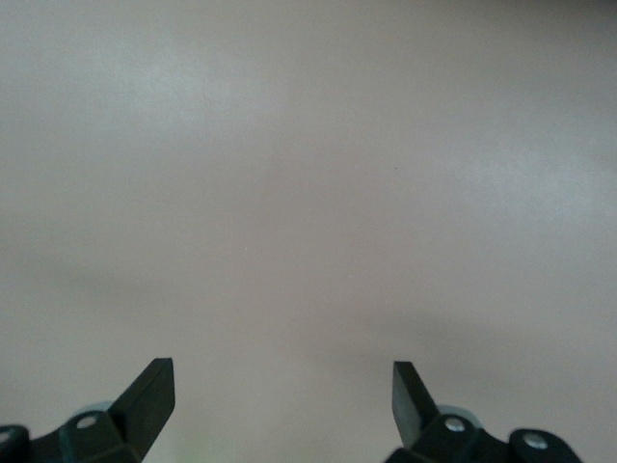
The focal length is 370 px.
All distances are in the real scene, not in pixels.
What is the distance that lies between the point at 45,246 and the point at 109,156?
0.548ft

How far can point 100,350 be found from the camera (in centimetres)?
56.9

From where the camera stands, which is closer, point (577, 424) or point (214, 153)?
point (214, 153)

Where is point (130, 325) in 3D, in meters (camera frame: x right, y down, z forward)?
(-0.274, 0.141, 0.564)

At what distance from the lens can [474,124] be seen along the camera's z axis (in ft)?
1.722

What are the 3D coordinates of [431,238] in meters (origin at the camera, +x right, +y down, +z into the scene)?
(0.176, 0.008, 0.545)

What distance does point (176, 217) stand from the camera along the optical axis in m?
0.543

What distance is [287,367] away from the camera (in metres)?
0.571

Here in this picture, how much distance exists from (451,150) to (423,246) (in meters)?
0.142

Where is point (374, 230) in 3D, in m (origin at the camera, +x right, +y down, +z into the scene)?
(0.093, -0.004, 0.544)

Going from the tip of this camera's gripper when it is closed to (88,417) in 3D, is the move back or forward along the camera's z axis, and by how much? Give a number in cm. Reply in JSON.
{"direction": "back", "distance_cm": 5.4}

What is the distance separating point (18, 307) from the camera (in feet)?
1.837

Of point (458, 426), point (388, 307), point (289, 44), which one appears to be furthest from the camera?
point (388, 307)

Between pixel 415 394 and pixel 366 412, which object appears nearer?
pixel 415 394

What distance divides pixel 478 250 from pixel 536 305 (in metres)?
0.125

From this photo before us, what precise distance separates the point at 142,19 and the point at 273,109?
0.711 ft

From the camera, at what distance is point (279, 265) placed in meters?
0.551

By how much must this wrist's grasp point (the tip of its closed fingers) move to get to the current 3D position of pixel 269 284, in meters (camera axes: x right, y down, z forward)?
(-0.051, 0.016, 0.391)

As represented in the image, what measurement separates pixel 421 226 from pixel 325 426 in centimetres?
34.6

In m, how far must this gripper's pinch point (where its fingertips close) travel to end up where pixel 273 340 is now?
0.418

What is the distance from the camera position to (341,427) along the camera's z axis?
0.583 m

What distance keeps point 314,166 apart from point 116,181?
28.8 centimetres

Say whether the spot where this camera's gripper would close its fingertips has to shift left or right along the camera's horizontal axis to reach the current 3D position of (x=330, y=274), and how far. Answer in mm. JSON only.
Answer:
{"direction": "right", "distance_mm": 39}

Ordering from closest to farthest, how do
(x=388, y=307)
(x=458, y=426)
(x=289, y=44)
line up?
(x=458, y=426)
(x=289, y=44)
(x=388, y=307)

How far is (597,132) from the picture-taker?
1.724 feet

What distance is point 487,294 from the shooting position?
555 millimetres

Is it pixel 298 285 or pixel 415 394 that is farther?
pixel 298 285
